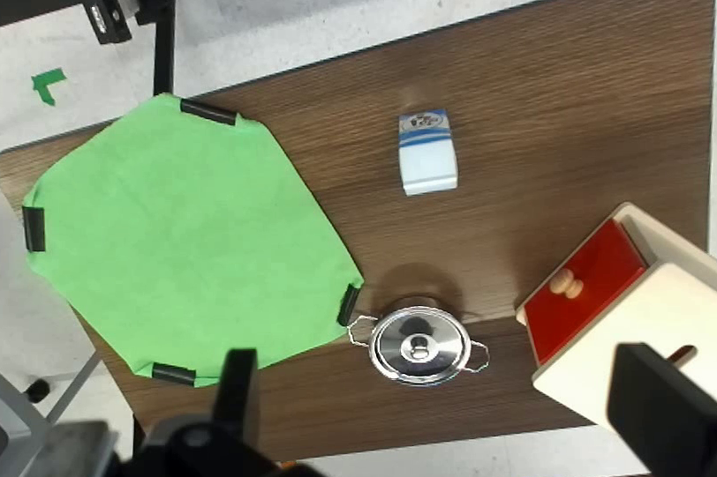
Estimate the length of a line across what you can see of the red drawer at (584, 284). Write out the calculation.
Real size ≈ 11.8 cm
Edge pixels: (531, 335), (630, 241)
Size in pixels = √((630 - 531)² + (335 - 241)²) = 137 px
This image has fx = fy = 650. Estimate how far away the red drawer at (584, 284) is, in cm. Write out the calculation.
Depth = focal length · real size / size in pixels = 650 · 11.8 / 137 = 56.0 cm
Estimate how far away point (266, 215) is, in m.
0.61
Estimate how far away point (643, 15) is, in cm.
48.0
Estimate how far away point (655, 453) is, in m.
0.14
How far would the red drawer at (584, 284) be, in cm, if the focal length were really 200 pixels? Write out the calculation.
Depth = focal length · real size / size in pixels = 200 · 11.8 / 137 = 17.2 cm
